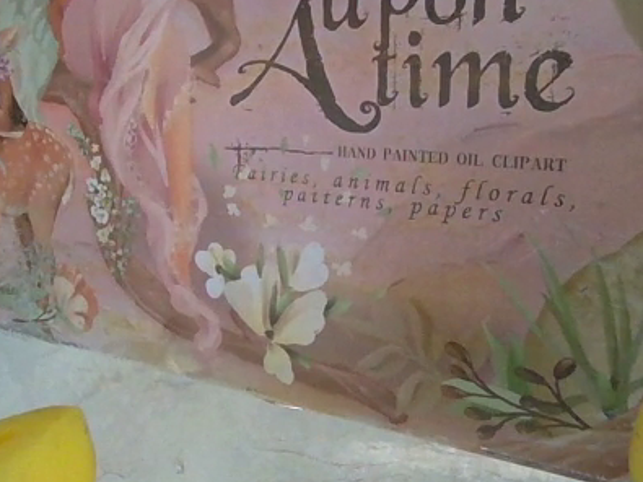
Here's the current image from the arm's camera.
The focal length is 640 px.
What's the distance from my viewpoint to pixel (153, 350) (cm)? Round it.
17 centimeters
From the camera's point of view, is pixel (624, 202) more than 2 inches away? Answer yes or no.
Yes
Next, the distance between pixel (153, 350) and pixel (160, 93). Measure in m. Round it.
0.06 meters
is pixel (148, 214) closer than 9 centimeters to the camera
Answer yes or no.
No
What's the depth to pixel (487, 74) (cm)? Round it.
11 centimeters
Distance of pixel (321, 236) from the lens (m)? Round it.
0.14 meters
